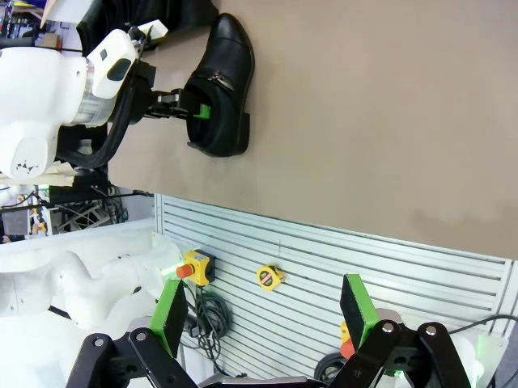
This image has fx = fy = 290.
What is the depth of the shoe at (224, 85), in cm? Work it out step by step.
Real span ≈ 10.4 cm
Endpoints: (186, 82), (249, 87)
Apparent span = √((249 - 186)² + (87 - 82)²) = 63 px
Depth = focal length × real span / apparent span = 290 × 10.4 / 63 = 47.9 cm
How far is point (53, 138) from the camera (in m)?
0.280
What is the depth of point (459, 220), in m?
0.310
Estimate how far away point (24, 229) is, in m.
2.883
